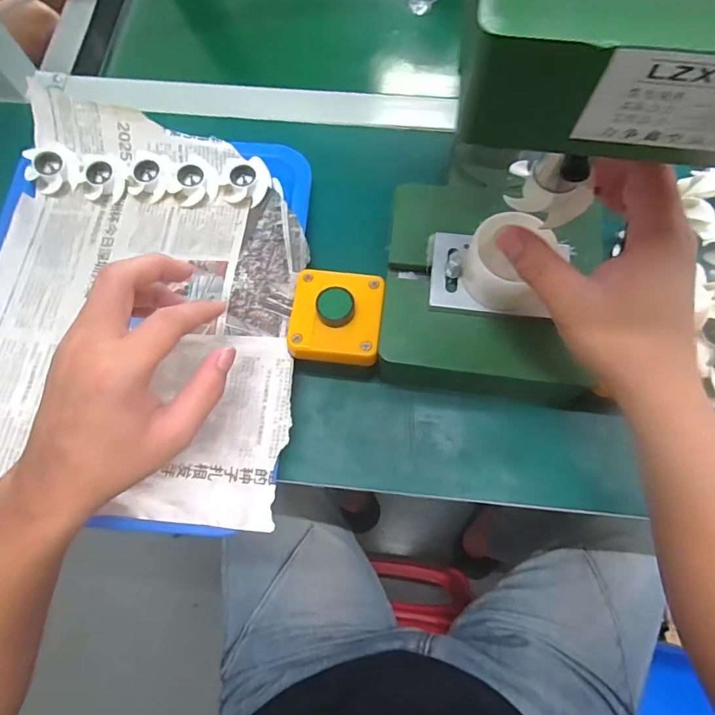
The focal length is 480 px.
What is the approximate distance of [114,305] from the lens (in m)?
0.259

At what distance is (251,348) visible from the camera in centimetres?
37.3

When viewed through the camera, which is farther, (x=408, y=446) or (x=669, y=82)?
(x=408, y=446)

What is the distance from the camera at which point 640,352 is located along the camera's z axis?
24.3cm

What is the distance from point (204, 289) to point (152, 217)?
9.2cm

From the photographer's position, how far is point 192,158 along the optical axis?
1.383 ft

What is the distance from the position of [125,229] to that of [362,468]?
29.3cm

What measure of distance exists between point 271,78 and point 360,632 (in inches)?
38.64

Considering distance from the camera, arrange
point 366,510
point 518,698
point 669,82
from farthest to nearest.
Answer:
point 366,510, point 518,698, point 669,82

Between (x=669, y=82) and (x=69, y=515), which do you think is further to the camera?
(x=69, y=515)

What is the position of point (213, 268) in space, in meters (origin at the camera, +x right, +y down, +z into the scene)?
(-0.120, -0.075, 0.398)

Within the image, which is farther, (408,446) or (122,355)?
(408,446)

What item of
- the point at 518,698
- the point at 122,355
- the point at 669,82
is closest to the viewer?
the point at 669,82

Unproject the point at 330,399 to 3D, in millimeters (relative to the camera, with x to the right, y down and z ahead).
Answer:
(-22, 34, 393)

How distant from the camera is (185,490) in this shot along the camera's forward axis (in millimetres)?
343

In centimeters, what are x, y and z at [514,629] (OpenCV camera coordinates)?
(16.7, 28.8, 50.5)

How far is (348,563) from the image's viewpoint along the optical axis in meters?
0.558

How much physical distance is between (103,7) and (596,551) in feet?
3.010

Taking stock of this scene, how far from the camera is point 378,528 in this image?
112.4 centimetres

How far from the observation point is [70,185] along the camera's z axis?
16.85 inches

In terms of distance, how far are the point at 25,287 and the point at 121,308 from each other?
0.686 feet

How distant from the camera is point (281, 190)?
428 millimetres

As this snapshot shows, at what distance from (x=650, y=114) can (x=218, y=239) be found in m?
0.349
